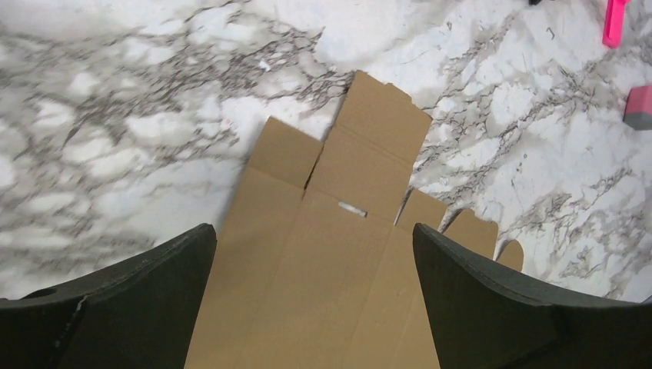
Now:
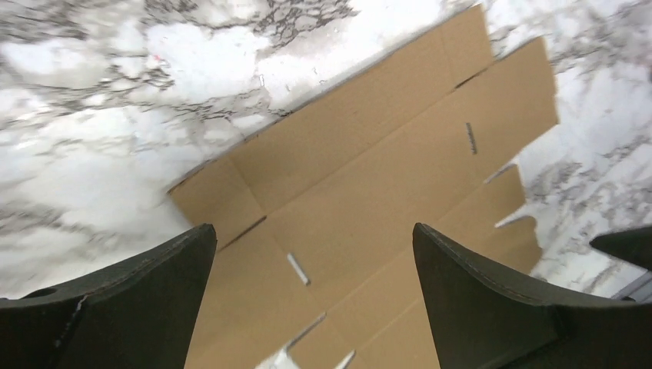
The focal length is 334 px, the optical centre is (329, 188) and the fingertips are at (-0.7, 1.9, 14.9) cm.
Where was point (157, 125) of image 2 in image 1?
[226, 172]
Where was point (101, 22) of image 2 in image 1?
[191, 99]
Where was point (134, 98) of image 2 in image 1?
[211, 152]
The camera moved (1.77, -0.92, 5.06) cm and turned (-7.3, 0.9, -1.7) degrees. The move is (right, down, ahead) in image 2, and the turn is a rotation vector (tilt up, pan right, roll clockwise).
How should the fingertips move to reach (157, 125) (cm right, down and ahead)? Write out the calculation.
In image 1: (226, 172)
Lens distortion: small
Corrected for the turn = (226, 172) rotated by (7.3, -0.9, 1.7) degrees = (220, 125)
Disparity in x = 220 - 157 = 63 px
Pixels from centre = 220 - 329 = -109 px
Depth = (focal length * move right - pixels from centre * move ahead) / disparity = (334 * 1.77 - (-109) * 5.06) / 63 = (591.18 - (-551.54)) / 63 = 1142.72 / 63 = 18.1 cm
Right of the camera = (x - centre x) * depth / focal length = (157 - 329) * 18.1 / 334 = -9.3 cm
Down from the camera = (y - centre y) * depth / focal length = (125 - 188) * 18.1 / 334 = -3.4 cm
From the fingertips = (right, down, depth) - fingertips = (-9.3, -3.4, 18.1) - (-0.7, 1.9, 14.9) = (-8.6, -5.3, 3.2) cm
Between the fingers? no
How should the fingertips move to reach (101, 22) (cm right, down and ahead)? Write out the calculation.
In image 1: (191, 99)
Lens distortion: small
Corrected for the turn = (191, 99) rotated by (7.3, -0.9, 1.7) degrees = (182, 46)
Disparity in x = 182 - 101 = 81 px
Pixels from centre = 182 - 329 = -147 px
Depth = (focal length * move right - pixels from centre * move ahead) / disparity = (334 * 1.77 - (-147) * 5.06) / 81 = (591.18 - (-743.82)) / 81 = 1335 / 81 = 16.5 cm
Right of the camera ~ -11.4 cm
Down from the camera ~ -8.3 cm
From the fingertips = (right, down, depth) - fingertips = (-11.4, -8.3, 16.5) - (-0.7, 1.9, 14.9) = (-10.7, -10.2, 1.6) cm
Between the fingers? no
